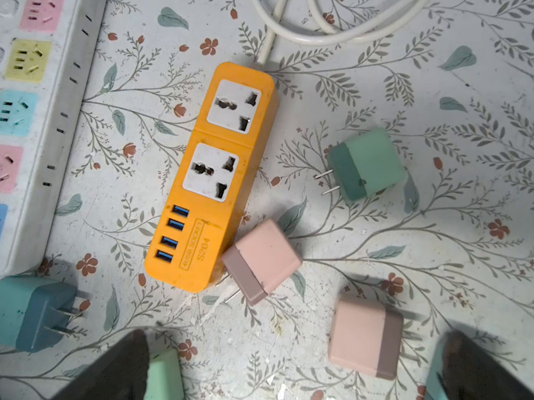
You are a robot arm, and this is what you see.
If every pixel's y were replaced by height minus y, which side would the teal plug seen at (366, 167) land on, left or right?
right
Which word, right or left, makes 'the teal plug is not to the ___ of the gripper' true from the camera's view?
left
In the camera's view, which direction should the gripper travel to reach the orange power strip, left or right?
left
